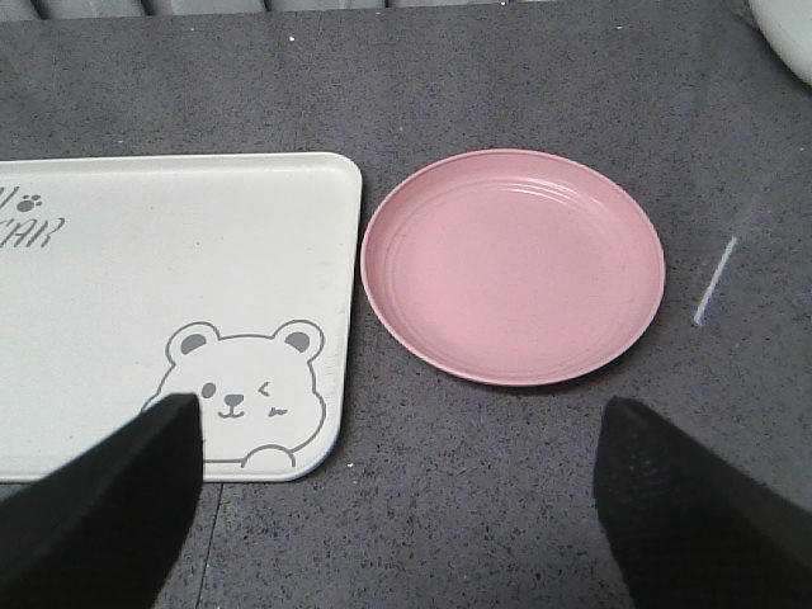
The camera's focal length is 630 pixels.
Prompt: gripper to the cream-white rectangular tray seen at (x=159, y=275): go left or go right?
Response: Left

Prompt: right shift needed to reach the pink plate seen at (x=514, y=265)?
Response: Yes

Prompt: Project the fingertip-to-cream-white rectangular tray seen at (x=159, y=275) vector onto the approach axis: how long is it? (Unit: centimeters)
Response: 33.1cm

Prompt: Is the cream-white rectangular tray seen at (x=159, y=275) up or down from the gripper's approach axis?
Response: Down

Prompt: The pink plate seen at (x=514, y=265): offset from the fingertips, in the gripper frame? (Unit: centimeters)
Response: 8.0cm right, then 7.6cm down, then 31.7cm forward

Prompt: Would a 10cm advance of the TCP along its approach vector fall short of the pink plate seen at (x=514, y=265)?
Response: Yes

